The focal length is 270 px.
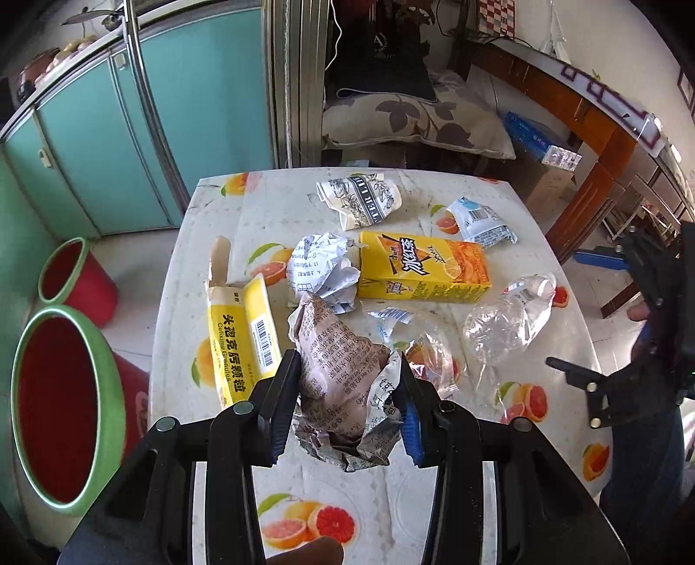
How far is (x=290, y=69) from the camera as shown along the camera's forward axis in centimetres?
27.0

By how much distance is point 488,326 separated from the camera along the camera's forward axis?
7.93 inches

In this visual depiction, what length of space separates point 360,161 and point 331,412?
72.8 cm

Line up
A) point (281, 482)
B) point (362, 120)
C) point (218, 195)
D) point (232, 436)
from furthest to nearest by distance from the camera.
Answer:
point (362, 120), point (218, 195), point (281, 482), point (232, 436)

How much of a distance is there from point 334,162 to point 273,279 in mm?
544

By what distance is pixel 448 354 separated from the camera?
0.21 metres

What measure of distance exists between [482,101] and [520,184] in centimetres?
51.7

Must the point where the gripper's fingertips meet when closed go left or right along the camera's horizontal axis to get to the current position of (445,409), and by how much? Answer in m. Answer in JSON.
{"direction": "right", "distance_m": 0.033}

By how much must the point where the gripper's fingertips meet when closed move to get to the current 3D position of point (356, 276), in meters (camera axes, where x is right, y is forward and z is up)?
(0.012, 0.090, 0.043)

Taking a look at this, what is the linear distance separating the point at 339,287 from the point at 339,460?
0.15m

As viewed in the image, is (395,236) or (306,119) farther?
(306,119)

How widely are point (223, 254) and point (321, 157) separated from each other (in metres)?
0.28

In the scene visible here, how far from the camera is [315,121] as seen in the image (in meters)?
0.35

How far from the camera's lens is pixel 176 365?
0.682 feet

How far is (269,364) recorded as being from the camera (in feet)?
0.62

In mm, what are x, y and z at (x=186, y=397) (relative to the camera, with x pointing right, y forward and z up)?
(-140, 194, -99)

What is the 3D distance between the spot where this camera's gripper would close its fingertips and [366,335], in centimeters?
11.3

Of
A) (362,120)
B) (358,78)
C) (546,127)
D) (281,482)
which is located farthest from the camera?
(546,127)

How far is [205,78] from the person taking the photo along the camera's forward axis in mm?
409

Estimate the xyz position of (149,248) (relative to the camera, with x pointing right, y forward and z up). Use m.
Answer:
(-0.715, 0.797, 0.138)

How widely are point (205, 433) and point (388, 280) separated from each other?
196mm

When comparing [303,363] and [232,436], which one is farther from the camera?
[303,363]

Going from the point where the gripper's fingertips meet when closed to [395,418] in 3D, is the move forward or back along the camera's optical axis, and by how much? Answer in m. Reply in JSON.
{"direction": "back", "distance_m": 0.047}

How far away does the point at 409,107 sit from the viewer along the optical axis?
1.631 feet

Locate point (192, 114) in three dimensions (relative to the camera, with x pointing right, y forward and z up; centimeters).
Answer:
(-37.2, 48.4, 42.3)

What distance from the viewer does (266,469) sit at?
0.17m
